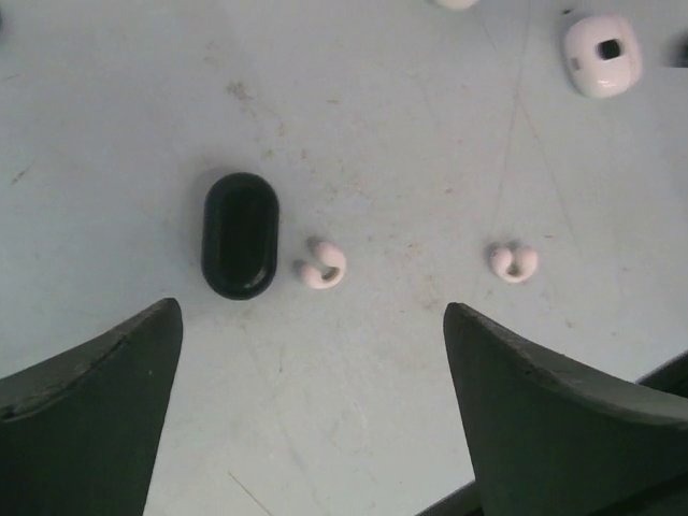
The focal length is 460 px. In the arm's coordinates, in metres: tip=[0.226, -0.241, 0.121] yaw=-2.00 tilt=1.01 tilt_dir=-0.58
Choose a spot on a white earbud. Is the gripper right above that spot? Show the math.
White earbud: at (515, 263)
Spot straight below the gripper: (269, 313)
Error right in the image ≈ 0.152 m
Error up in the image ≈ 0.030 m
Image right, in the arm's axes = (cos(yaw), sin(yaw)) = (cos(-2.00), sin(-2.00)) = (-0.416, -0.909)
Image up, in the arm's axes = (-sin(yaw), cos(yaw)) = (0.909, -0.416)
Move = error right × image right + error up × image up = 0.152 × (-0.416, -0.909) + 0.030 × (0.909, -0.416) = (-0.036, -0.151) m
New position = tip + move = (0.226, -0.241) + (-0.036, -0.151) = (0.190, -0.392) m
Length of the move = √((-0.036)² + (-0.151)²) = 0.155 m
Lined up (within 0.02 m)? 0.155 ≥ 0.02, so no
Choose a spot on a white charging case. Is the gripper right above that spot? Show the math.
White charging case: at (603, 56)
Spot straight below the gripper: (269, 313)
Error right in the image ≈ 0.211 m
Error up in the image ≈ 0.164 m
Image right, in the arm's axes = (cos(yaw), sin(yaw)) = (cos(-2.00), sin(-2.00)) = (-0.416, -0.909)
Image up, in the arm's axes = (-sin(yaw), cos(yaw)) = (0.909, -0.416)
Move = error right × image right + error up × image up = 0.211 × (-0.416, -0.909) + 0.164 × (0.909, -0.416) = (0.061, -0.260) m
New position = tip + move = (0.226, -0.241) + (0.061, -0.260) = (0.287, -0.501) m
Length of the move = √(0.061² + (-0.260)²) = 0.267 m
Lined up (within 0.02 m)? 0.267 ≥ 0.02, so no
